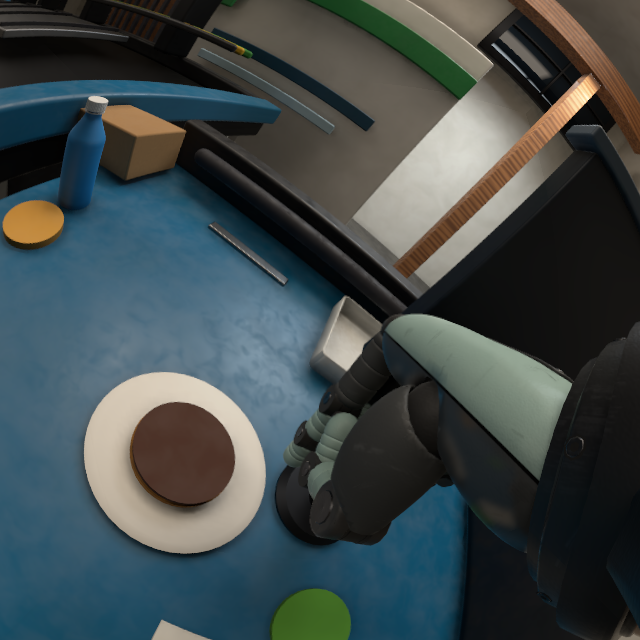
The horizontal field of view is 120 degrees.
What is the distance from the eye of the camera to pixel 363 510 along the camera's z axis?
2.93 inches

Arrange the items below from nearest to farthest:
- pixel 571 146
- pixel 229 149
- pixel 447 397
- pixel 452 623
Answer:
pixel 447 397 → pixel 452 623 → pixel 229 149 → pixel 571 146

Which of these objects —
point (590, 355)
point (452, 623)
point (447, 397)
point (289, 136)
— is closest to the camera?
point (447, 397)

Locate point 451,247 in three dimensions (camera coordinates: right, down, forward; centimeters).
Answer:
(181.1, -99.8, 385.4)

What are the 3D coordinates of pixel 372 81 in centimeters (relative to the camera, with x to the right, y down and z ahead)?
(27.9, -126.7, 125.8)

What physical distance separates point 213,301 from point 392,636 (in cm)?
58.5

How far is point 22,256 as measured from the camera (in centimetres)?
27.5

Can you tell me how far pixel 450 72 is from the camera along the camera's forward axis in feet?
3.578

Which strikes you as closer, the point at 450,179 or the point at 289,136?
the point at 289,136

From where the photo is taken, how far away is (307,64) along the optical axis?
4.173 ft

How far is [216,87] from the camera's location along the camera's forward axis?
121.4 cm

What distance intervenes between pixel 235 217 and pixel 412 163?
3542 mm

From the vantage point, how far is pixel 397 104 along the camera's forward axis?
51.14 inches

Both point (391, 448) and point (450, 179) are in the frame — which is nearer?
point (391, 448)

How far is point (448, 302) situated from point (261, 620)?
14.23 inches

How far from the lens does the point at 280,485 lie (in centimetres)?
33.1

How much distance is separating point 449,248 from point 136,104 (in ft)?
13.260

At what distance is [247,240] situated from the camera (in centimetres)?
62.4

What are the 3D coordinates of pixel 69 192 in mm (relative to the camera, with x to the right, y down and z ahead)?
(-403, -205, 343)

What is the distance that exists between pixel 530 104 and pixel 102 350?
453.8cm

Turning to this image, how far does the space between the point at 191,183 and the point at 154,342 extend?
45.6 centimetres

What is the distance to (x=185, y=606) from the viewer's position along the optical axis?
0.599 ft

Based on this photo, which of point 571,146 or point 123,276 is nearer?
point 123,276
